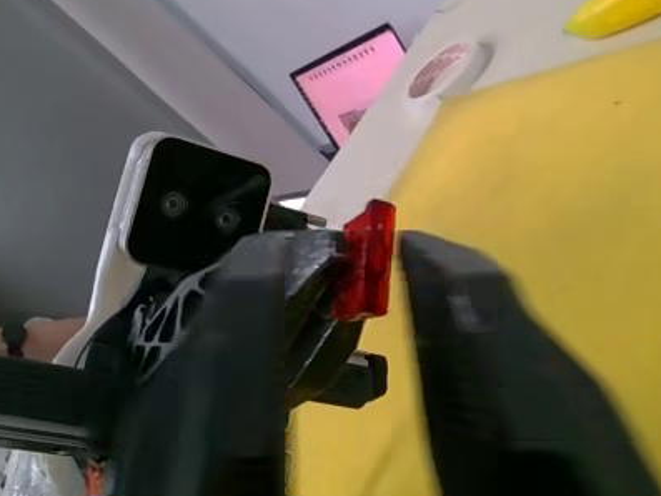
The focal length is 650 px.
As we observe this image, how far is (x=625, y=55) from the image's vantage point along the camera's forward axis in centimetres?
43.8

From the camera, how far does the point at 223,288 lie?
0.258ft

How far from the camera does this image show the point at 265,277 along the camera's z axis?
0.263 ft

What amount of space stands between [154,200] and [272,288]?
13.5 centimetres

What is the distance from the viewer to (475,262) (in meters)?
0.087

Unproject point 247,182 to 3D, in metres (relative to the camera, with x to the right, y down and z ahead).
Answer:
(-0.028, -0.022, 0.214)

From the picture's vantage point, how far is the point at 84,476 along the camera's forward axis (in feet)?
0.538

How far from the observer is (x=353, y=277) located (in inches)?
3.96

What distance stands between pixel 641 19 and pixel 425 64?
0.280m

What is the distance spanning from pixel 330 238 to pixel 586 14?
0.488m

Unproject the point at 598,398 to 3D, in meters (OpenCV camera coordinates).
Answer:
(0.028, 0.015, 0.071)

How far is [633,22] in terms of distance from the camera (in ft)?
1.591

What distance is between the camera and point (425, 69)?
2.374 feet

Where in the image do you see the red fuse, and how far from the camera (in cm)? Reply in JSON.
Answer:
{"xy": [365, 258], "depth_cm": 9.9}
